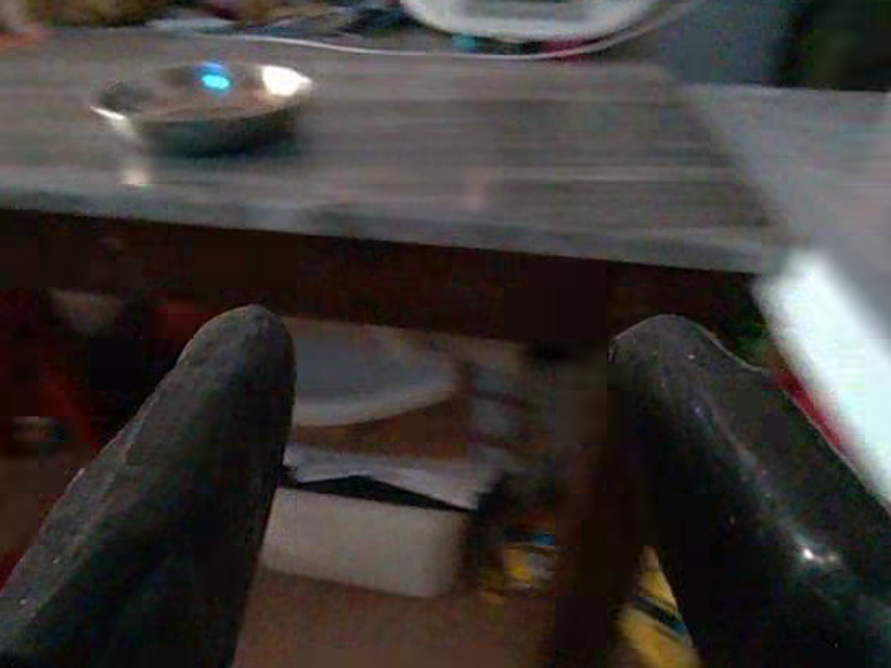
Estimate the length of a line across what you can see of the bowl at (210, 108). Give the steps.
True size ≈ 12.6 cm
Edge pixels: (92, 108), (299, 108)
Size in pixels = 299 - 92 = 207 px
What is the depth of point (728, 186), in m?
0.36
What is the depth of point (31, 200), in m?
0.36
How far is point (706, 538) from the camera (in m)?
0.07
